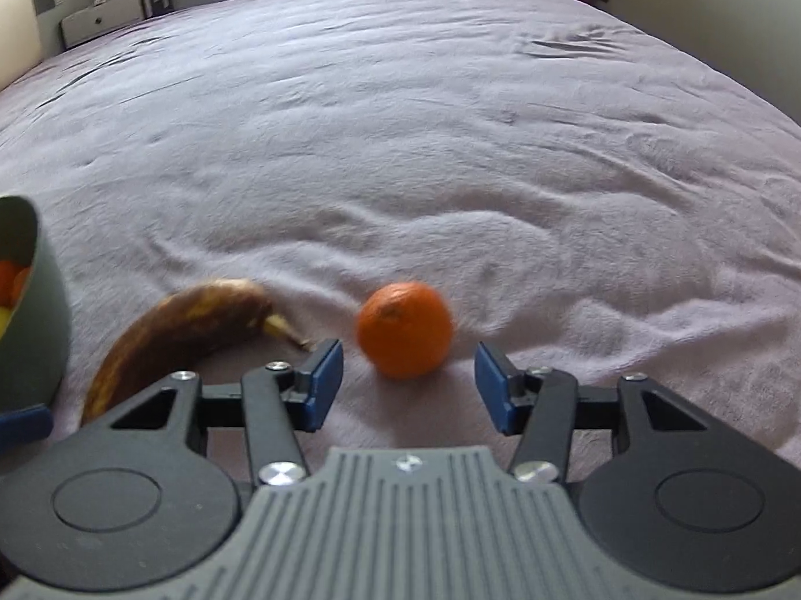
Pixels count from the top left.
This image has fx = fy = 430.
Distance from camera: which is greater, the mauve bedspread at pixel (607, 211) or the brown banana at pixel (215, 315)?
Probably the mauve bedspread.
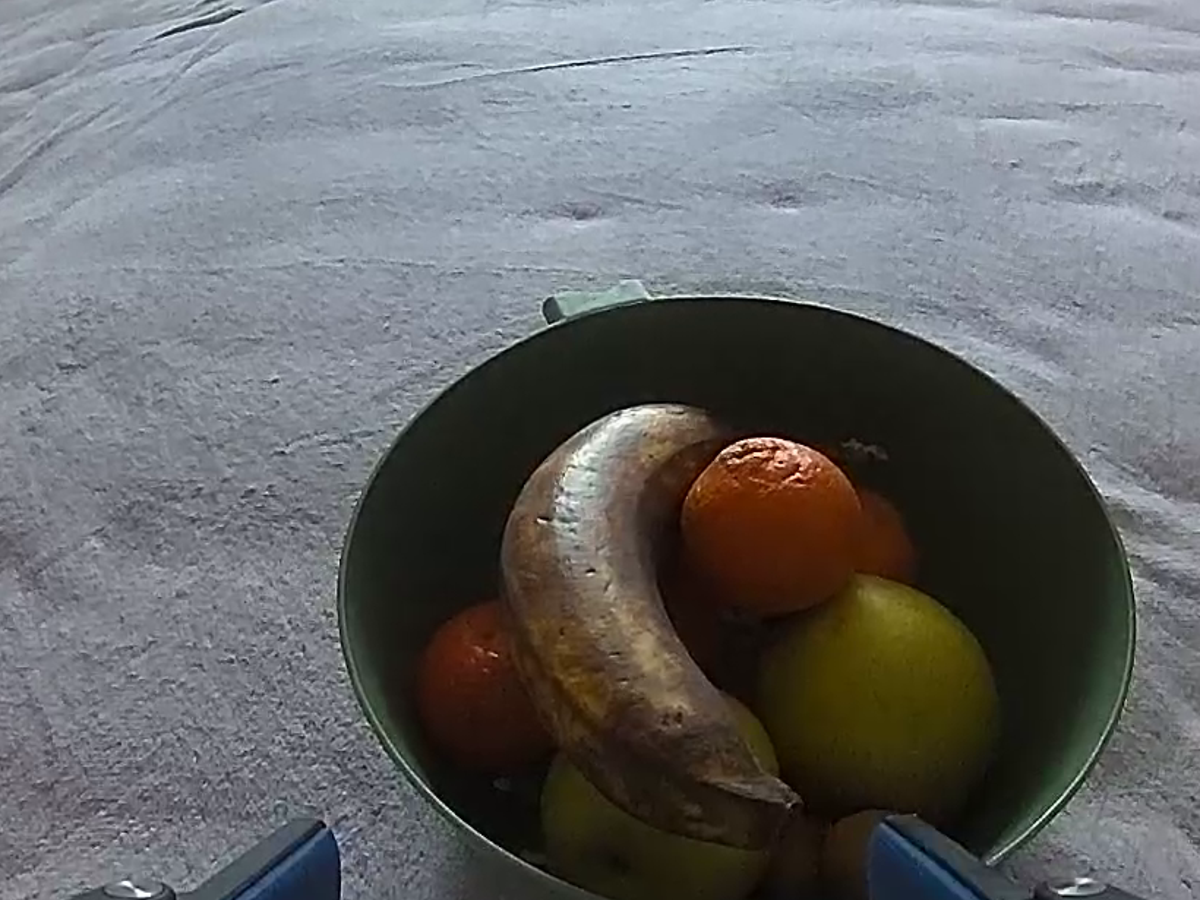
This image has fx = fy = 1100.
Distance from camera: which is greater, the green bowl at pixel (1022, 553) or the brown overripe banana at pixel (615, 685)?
Probably the green bowl.
